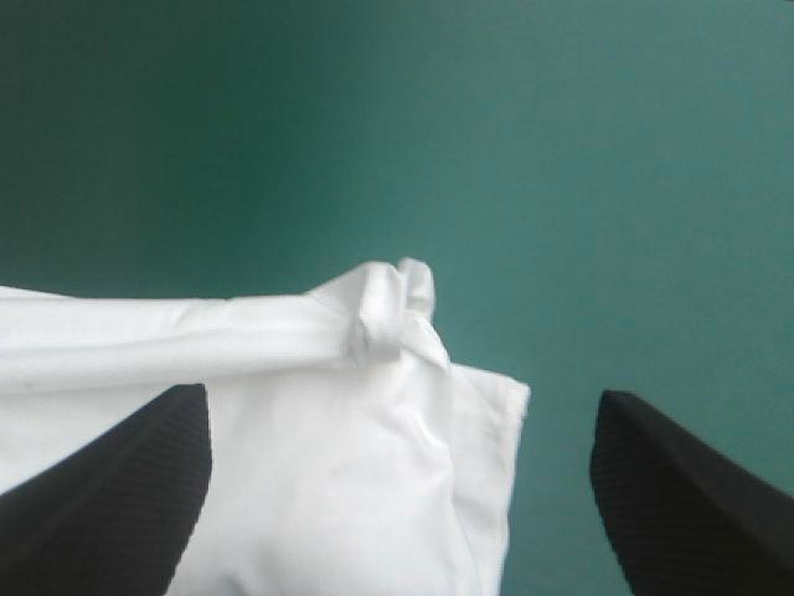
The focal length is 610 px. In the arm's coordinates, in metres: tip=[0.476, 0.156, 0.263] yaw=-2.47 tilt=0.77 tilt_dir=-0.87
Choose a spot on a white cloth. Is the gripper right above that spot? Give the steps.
White cloth: pixel (365, 450)
Spot straight below the gripper: (404, 485)
Gap right in the image ≈ -0.017 m
Gap up in the image ≈ 0.014 m
Image right, in the arm's axes = (cos(yaw), sin(yaw)) = (cos(-2.47), sin(-2.47)) = (-0.783, -0.622)
Image up, in the arm's axes = (-sin(yaw), cos(yaw)) = (0.622, -0.783)
Move = gap right × image right + gap up × image up = -0.017 × (-0.783, -0.622) + 0.014 × (0.622, -0.783) = (0.022, 0.000) m
New position = tip + move = (0.476, 0.156) + (0.022, 0.000) = (0.498, 0.156) m
Length of the move = √(0.022² + 0.000²) = 0.022 m
Lined up (within 0.02 m)? 0.022 ≥ 0.02, so no
